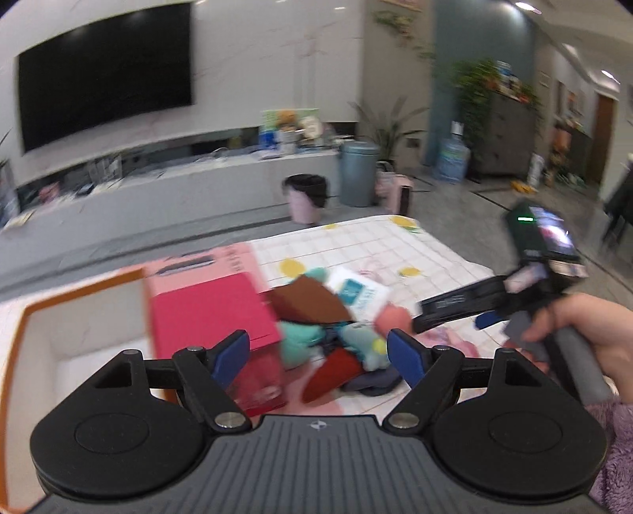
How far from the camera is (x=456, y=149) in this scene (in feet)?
7.388

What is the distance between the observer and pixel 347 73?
1770 mm

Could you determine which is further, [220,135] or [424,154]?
[424,154]

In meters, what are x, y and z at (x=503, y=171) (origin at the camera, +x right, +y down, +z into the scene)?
(1.974, -0.979, 2.577)

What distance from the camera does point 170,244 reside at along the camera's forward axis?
140.6 cm

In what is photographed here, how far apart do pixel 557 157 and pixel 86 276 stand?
218.38 inches

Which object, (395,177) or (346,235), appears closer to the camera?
(346,235)

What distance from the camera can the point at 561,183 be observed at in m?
3.148

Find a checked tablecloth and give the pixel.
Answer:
[415,253]

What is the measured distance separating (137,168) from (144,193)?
11.28 inches

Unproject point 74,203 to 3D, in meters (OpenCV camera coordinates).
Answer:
(-1.352, -0.337, 1.215)

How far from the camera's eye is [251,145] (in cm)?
180.5

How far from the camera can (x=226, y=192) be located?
1627mm

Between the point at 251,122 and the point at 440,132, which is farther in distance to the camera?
the point at 440,132

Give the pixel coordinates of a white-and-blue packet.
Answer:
(358, 290)

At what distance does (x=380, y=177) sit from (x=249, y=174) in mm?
852

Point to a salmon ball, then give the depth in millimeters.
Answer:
(392, 320), 380 millimeters

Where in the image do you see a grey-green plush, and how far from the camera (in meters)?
(362, 340), 0.333 meters

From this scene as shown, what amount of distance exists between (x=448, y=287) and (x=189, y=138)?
171.8 centimetres

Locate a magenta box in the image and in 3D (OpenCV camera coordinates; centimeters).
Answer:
[209,312], at (-10.2, 4.6, 26.6)

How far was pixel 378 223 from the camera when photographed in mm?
687

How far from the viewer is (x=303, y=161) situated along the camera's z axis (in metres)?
1.732
